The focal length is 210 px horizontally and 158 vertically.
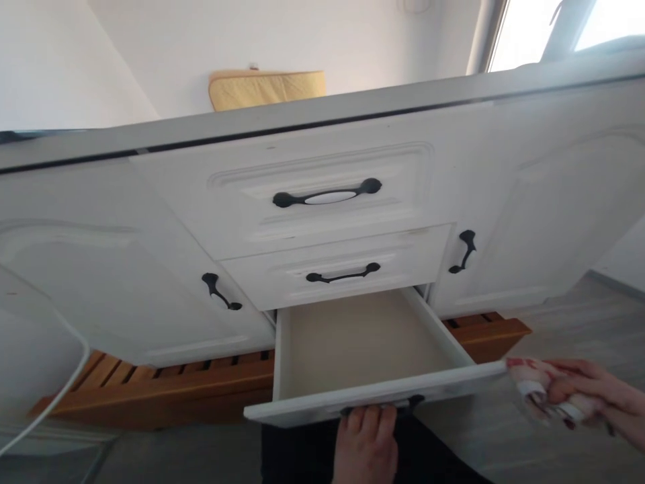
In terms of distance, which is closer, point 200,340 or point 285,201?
point 285,201

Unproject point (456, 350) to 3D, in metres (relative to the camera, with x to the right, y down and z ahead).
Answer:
(0.261, 0.279, 0.410)

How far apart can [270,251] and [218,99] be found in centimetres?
215.9

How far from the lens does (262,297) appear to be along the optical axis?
1.419 feet

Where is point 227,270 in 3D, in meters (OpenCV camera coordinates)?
(-0.163, 0.064, 0.360)

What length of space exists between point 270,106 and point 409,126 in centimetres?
14.5

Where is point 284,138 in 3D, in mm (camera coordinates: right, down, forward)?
(-40, -143, 213)

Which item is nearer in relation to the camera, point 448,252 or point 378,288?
point 448,252

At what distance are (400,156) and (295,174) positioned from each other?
127 millimetres

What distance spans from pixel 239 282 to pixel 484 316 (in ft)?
2.440

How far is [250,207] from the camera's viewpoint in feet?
0.884

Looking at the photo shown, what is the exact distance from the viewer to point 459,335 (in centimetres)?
58.3

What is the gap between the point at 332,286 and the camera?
1.405 feet

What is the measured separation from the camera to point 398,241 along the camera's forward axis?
35.7 cm

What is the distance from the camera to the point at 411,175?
0.865 ft

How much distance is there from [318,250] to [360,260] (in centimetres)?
8.9

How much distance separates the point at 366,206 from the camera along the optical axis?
0.921 ft

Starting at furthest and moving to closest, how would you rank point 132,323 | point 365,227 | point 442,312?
1. point 442,312
2. point 132,323
3. point 365,227

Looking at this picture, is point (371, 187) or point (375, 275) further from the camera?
point (375, 275)

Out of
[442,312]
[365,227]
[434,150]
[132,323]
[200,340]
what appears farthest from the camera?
[442,312]

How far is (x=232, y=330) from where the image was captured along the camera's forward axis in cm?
49.5

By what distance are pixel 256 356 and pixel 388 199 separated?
0.717m

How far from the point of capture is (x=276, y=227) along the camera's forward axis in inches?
11.55
